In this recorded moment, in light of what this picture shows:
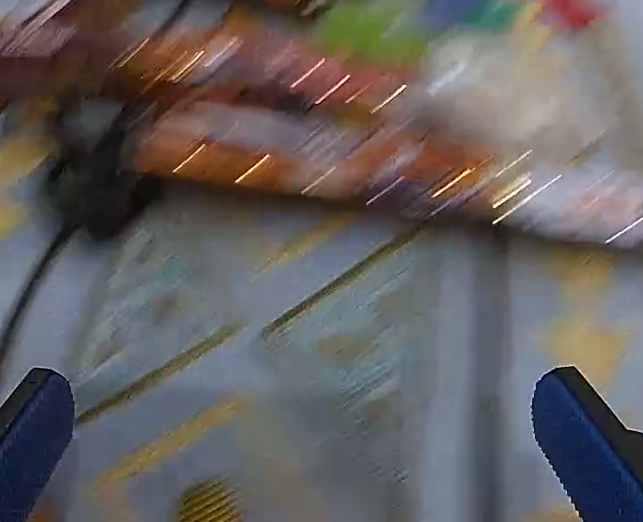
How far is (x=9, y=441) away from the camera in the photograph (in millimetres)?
79

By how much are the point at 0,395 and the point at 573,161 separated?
19.6cm

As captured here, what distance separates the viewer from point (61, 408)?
10.2cm

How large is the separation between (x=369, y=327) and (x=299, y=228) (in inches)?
1.40

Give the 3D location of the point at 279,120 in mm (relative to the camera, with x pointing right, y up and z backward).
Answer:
(-12, 40, -153)

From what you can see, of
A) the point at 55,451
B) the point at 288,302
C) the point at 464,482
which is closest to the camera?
the point at 55,451

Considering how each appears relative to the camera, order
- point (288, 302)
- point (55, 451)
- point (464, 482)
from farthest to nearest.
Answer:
point (288, 302) > point (464, 482) > point (55, 451)

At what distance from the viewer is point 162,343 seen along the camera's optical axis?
0.136m

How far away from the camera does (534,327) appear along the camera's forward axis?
0.481ft

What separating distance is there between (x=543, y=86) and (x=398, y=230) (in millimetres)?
101

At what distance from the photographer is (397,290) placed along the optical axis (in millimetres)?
150

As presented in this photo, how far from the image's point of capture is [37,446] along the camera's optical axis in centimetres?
9.0

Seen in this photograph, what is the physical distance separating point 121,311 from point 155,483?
1.84 inches

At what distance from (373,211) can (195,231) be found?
53mm

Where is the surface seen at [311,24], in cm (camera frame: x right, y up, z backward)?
(-0.4, 9.6, -21.1)

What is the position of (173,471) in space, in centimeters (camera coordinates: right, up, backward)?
(-3.4, -5.0, -12.0)

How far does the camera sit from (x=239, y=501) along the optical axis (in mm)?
118

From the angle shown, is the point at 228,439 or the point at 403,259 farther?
the point at 403,259

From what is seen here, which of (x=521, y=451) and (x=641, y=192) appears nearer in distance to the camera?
(x=521, y=451)

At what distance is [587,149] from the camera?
18.5cm

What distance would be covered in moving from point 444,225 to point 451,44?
91 mm

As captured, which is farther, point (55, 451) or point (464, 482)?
point (464, 482)

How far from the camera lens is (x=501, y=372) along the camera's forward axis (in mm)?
139
